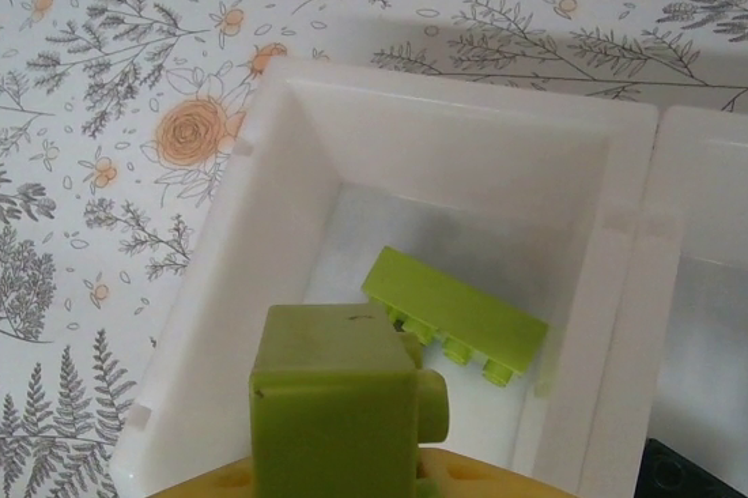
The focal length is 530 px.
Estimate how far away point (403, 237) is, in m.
0.230
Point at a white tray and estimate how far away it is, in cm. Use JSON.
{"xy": [445, 117], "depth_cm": 16.3}
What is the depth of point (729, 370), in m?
0.187
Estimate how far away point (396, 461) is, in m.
0.065
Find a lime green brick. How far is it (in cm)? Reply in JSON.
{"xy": [333, 425], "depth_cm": 6.4}
